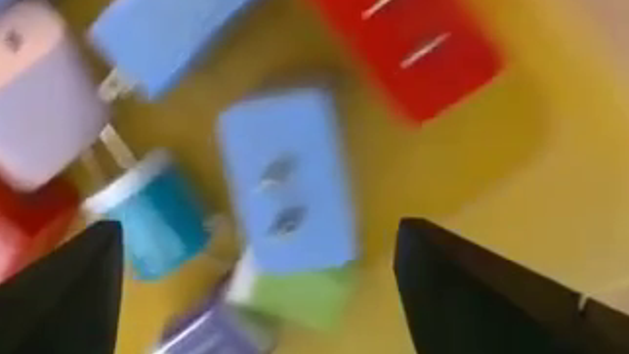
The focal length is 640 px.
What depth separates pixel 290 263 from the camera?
16.6 centimetres

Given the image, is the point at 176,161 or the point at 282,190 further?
the point at 176,161

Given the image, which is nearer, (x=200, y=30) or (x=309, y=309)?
(x=200, y=30)

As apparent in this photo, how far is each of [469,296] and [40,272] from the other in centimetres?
5.6

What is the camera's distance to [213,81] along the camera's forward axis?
21.3cm

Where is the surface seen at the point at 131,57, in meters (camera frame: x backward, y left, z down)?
(-0.165, 0.049, -0.032)

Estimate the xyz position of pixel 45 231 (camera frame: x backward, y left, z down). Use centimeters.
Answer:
(-20.3, 9.0, 1.9)

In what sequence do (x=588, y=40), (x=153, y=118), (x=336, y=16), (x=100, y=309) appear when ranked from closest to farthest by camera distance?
1. (x=100, y=309)
2. (x=336, y=16)
3. (x=588, y=40)
4. (x=153, y=118)

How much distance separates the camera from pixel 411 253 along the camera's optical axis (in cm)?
10.5

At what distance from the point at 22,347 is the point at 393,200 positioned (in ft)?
0.553

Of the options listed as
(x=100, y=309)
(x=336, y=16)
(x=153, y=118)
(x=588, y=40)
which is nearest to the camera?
(x=100, y=309)

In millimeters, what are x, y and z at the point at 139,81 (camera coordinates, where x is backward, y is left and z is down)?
(-167, 48, -26)

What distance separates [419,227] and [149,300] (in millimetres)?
163

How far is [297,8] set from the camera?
0.666 ft

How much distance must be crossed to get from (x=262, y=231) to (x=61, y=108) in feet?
0.227

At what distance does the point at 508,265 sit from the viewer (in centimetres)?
9.1

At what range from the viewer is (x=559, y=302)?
80 millimetres

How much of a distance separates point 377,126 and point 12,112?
0.114 meters

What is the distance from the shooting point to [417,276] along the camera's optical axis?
103 mm

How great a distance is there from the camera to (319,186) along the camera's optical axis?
16.0cm

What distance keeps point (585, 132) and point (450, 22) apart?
83 millimetres

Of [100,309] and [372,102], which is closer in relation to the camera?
[100,309]

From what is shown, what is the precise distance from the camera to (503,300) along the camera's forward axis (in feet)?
0.264
